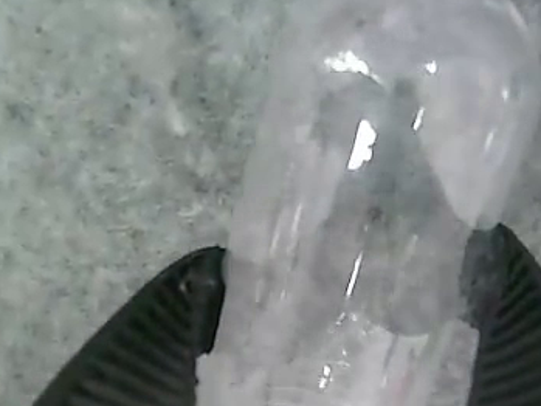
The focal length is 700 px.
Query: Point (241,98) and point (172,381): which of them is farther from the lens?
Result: Point (241,98)
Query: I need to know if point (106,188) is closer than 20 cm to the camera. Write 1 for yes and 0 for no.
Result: 1
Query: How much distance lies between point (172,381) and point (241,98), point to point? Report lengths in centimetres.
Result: 5.5 cm
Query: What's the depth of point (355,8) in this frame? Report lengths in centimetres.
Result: 11.5 cm
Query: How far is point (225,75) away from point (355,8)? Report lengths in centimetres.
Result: 2.9 cm
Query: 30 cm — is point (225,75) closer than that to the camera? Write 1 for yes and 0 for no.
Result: 1
